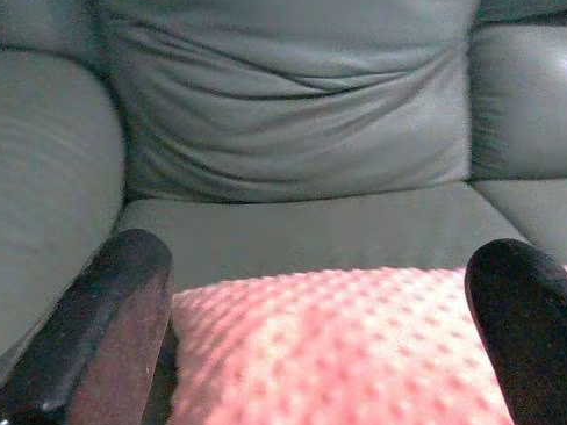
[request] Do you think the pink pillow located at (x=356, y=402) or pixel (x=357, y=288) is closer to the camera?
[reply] The pink pillow located at (x=356, y=402).
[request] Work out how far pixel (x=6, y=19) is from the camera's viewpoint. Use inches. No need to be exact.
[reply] 24in.
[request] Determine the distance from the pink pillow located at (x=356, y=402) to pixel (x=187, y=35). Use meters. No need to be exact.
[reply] 0.46m.
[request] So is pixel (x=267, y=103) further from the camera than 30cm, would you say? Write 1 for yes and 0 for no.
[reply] 1
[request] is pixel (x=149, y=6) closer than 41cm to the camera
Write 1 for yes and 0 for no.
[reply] 0
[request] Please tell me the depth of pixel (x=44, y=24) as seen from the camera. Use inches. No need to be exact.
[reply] 24in.
